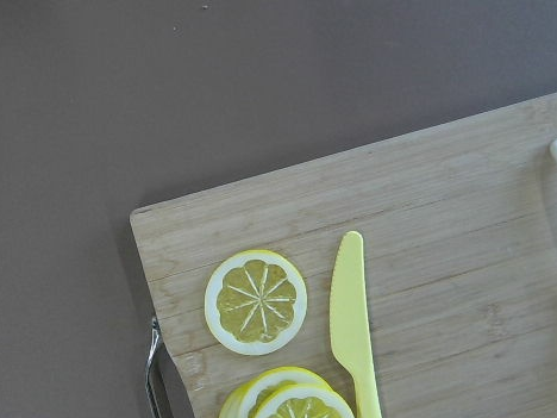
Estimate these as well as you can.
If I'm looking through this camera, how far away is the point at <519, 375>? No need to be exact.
About 34 centimeters.

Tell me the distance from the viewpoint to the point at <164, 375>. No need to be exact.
About 33 centimeters.

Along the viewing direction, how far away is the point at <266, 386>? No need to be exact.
About 31 centimeters.

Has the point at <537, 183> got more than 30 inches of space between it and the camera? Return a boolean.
False

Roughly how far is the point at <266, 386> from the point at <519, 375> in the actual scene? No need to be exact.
About 15 centimeters.

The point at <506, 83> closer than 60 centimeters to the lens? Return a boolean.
True

